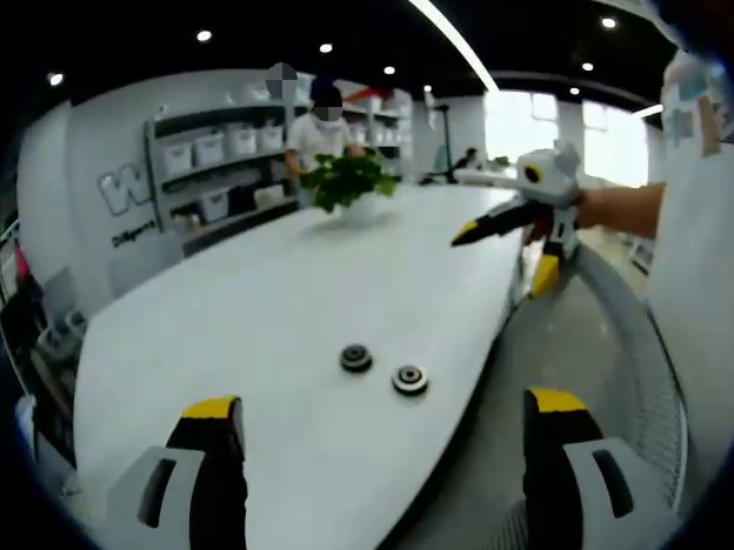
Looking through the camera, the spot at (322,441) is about 23 cm away.
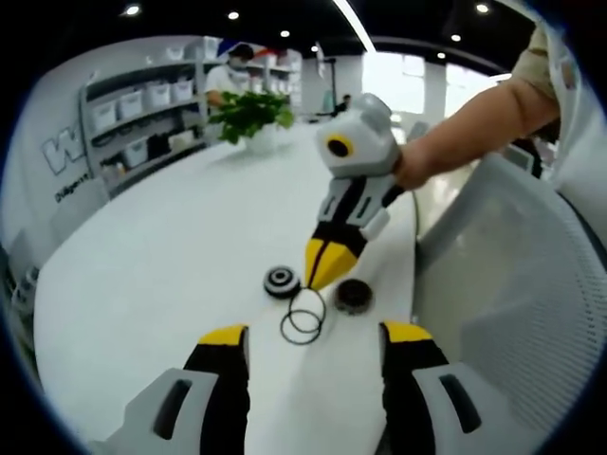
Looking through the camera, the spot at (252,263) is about 28 cm away.
